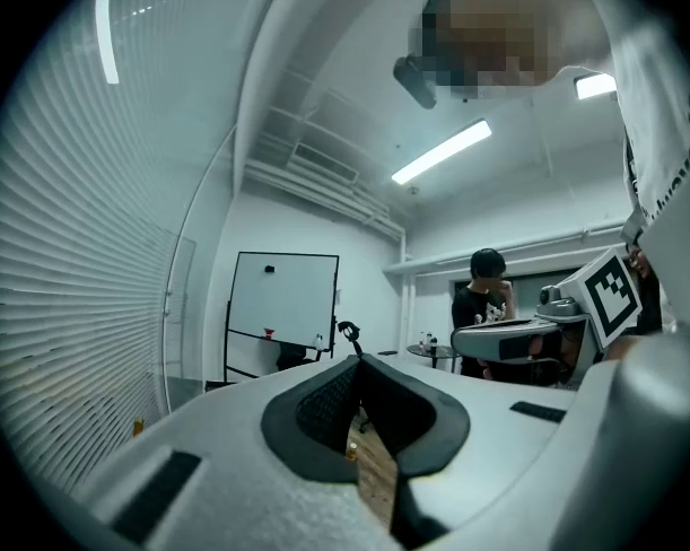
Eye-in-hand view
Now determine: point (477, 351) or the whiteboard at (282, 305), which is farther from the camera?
whiteboard at (282, 305)
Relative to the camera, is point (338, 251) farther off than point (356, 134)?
yep
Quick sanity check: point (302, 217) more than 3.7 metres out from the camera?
nope
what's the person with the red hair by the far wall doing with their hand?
The person by the far wall has black hair, not red, and is holding a hand up near their face.
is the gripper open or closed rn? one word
Open
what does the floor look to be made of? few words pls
Wood or wood-look planks
